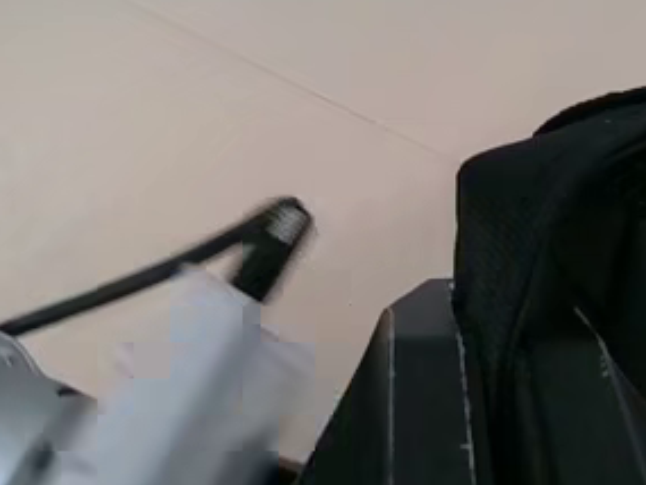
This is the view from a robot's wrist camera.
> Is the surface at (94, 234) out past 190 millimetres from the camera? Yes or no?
yes
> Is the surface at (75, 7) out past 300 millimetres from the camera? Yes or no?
yes
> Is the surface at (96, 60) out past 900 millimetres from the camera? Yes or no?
no
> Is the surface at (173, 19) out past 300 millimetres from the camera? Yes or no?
yes
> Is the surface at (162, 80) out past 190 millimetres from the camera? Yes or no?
yes
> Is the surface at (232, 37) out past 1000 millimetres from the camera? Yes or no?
no
